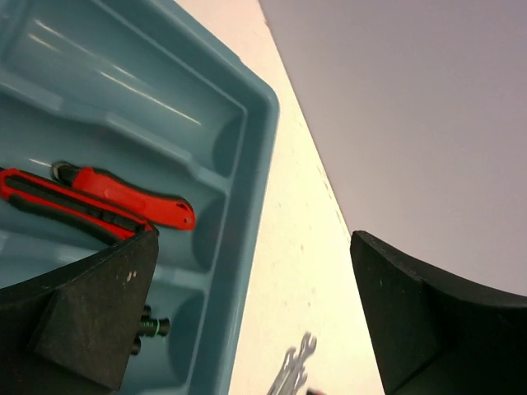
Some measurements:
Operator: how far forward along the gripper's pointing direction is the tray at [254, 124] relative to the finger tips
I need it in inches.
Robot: About 10.5 inches, forward only.
